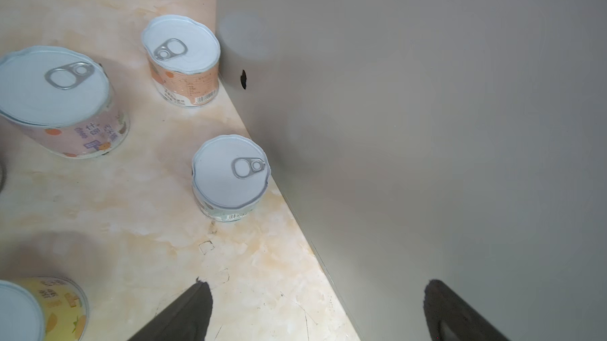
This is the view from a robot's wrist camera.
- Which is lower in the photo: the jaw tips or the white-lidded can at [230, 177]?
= the jaw tips
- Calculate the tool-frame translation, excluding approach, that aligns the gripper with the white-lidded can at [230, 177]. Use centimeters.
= 8.1 left, then 2.0 down
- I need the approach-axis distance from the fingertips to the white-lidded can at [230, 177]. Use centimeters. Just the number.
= 13.3
